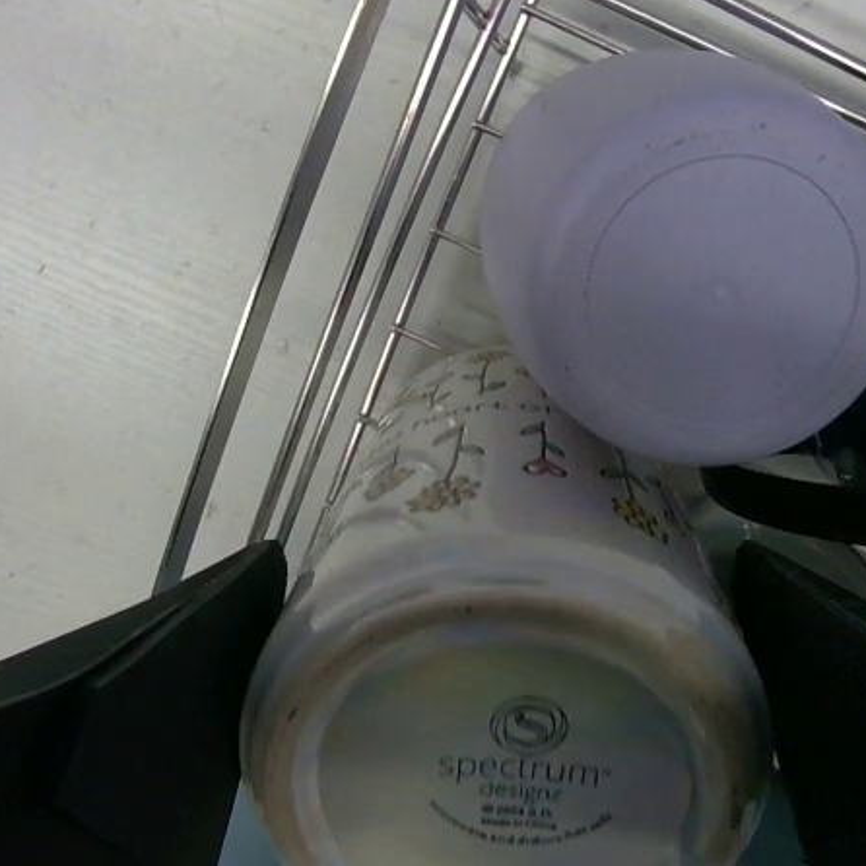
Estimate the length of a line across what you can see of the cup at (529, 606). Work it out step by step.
Physical size ≈ 5.6 cm
Edges: (288, 606), (721, 606)
Apparent size = 721 - 288 = 433 px
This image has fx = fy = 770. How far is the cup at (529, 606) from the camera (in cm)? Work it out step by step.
Depth = focal length · physical size / apparent size = 770 · 5.6 / 433 = 10.0 cm
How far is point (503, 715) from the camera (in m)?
0.098
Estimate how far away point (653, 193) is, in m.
0.096
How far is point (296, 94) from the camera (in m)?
0.216
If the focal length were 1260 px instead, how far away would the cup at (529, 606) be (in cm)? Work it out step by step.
Depth = focal length · physical size / apparent size = 1260 · 5.6 / 433 = 16.3 cm
